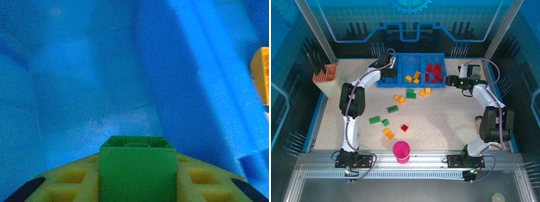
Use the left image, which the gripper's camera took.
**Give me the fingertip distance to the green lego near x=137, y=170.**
27 mm

